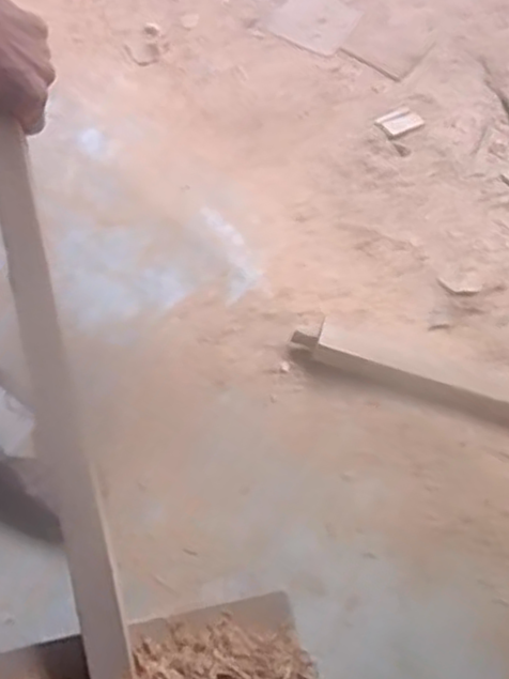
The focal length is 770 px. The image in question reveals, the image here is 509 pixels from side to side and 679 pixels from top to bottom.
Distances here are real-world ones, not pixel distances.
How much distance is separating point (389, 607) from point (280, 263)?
421 mm

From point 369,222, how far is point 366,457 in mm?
360

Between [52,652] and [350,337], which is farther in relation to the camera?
[350,337]

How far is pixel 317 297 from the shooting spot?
91.9 cm

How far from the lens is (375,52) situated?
47.01 inches

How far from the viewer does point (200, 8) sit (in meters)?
1.230

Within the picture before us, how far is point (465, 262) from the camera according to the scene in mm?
1007

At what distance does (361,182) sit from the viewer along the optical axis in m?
1.074

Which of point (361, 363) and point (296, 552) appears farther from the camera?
point (361, 363)

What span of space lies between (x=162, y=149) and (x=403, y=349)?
42.7 centimetres

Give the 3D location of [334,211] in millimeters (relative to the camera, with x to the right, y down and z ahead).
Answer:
(109, -176, 1042)

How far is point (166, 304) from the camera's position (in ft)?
2.993

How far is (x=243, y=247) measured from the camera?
3.174 ft

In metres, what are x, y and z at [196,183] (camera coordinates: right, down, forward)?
(-0.077, -0.206, 1.006)

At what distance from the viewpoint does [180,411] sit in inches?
32.64

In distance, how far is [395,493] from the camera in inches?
31.77

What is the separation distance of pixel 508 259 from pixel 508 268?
2.0 cm

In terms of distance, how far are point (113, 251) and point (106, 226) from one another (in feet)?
0.110

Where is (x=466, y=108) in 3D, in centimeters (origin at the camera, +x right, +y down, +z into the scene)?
(32.5, -35.4, 115.2)

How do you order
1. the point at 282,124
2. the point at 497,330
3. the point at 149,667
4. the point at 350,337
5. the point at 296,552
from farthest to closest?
1. the point at 282,124
2. the point at 497,330
3. the point at 350,337
4. the point at 296,552
5. the point at 149,667

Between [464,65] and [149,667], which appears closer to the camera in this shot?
[149,667]

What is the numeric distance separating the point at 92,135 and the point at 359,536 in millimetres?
633

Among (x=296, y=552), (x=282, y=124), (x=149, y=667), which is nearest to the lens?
(x=149, y=667)
